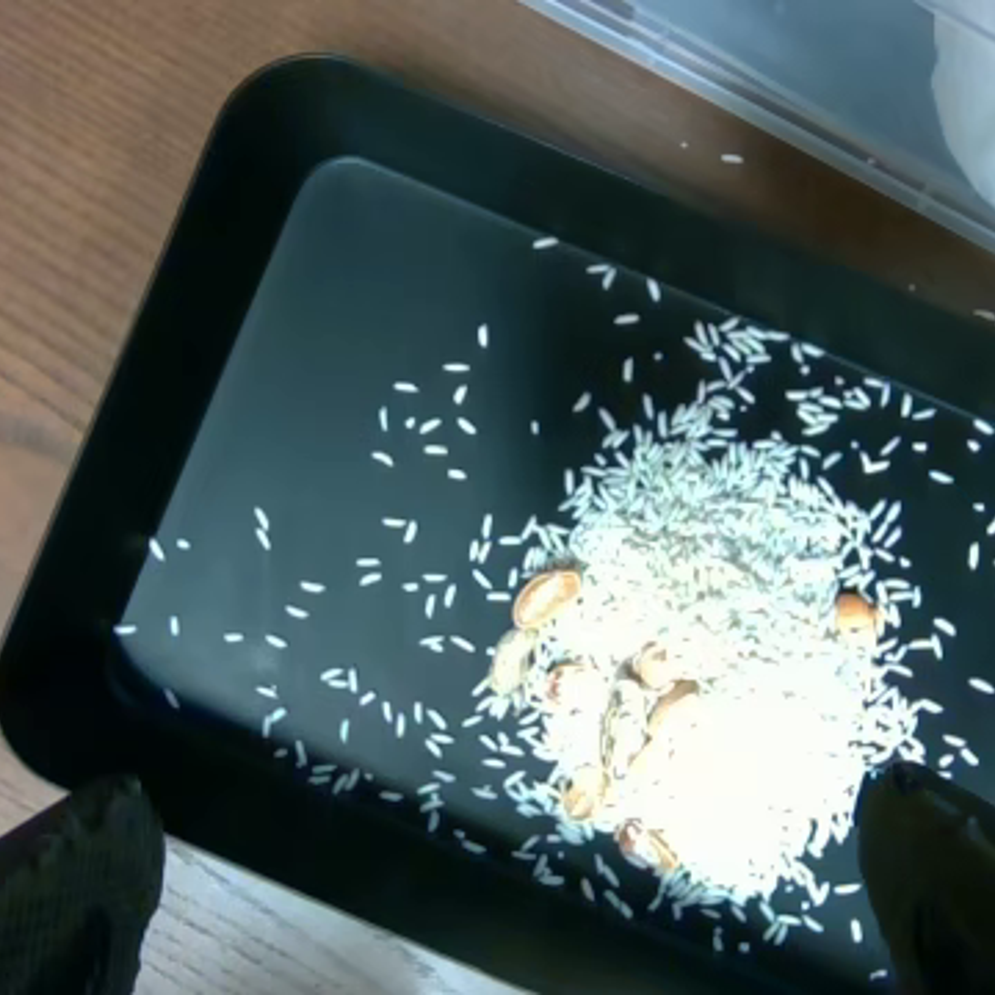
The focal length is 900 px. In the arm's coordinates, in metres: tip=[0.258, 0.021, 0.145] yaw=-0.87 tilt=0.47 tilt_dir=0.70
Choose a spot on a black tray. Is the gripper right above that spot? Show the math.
Black tray: at (371, 205)
Going straight down, the gripper lands at: (494, 626)
Gap right in the image ≈ -0.035 m
Gap up in the image ≈ 0.116 m
Image right, in the arm's axes = (cos(yaw), sin(yaw)) = (cos(-0.87), sin(-0.87)) = (0.645, -0.764)
Image up, in the arm's axes = (-sin(yaw), cos(yaw)) = (0.764, 0.645)
Move = gap right * image right + gap up * image up = -0.035 * (0.645, -0.764) + 0.116 * (0.764, 0.645) = (0.066, 0.102) m
New position = tip + move = (0.258, 0.021) + (0.066, 0.102) = (0.324, 0.123) m
Distance to move = sqrt(0.066^2 + 0.102^2) = 0.121 m
Lined up (within 0.02 m)? 0.121 >= 0.02, so no
